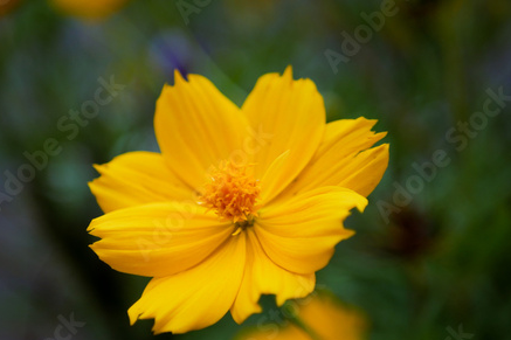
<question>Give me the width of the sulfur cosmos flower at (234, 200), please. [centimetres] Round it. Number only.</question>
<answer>5</answer>
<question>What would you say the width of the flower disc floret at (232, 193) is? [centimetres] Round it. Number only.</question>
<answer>1</answer>
